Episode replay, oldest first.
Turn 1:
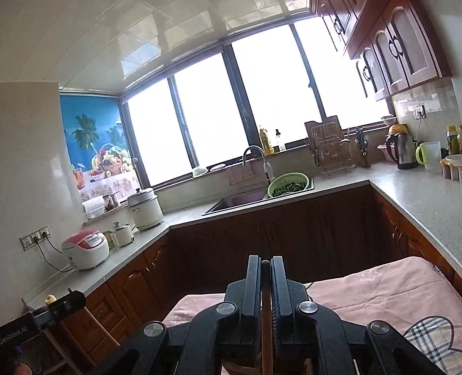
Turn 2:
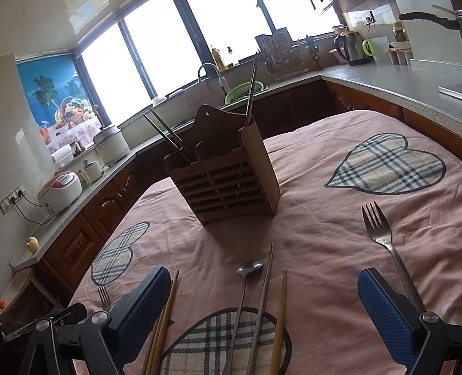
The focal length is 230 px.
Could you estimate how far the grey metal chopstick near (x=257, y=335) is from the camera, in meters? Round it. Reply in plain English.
0.2 metres or so.
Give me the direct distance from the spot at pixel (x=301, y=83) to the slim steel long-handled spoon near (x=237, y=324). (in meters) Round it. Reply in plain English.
My estimate is 1.4 metres.
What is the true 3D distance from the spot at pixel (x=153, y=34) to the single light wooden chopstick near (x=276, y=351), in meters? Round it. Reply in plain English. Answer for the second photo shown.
Somewhere around 2.4 metres.
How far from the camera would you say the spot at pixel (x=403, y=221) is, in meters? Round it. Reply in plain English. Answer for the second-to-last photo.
0.7 metres from the camera.
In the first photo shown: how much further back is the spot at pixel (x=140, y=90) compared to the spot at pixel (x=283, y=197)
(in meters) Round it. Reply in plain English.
It's 0.8 metres deeper.
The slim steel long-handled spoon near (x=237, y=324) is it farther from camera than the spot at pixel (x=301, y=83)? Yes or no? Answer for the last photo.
no
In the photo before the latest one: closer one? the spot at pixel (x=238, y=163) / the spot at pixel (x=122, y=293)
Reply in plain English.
The spot at pixel (x=122, y=293) is nearer.
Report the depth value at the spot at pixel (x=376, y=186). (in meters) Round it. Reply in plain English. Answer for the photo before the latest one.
Its depth is about 1.0 metres.
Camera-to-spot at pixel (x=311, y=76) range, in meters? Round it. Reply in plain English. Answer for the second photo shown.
I'd estimate 1.2 metres.
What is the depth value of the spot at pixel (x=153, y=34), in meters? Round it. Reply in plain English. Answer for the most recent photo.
Maybe 1.8 metres.
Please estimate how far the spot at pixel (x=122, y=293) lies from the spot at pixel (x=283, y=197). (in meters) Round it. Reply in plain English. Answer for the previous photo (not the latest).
About 1.1 metres, straight-line.
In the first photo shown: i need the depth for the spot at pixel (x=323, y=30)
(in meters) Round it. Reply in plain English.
Roughly 1.6 metres.
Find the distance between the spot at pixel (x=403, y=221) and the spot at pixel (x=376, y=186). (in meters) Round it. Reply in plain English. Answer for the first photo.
Approximately 0.3 metres.
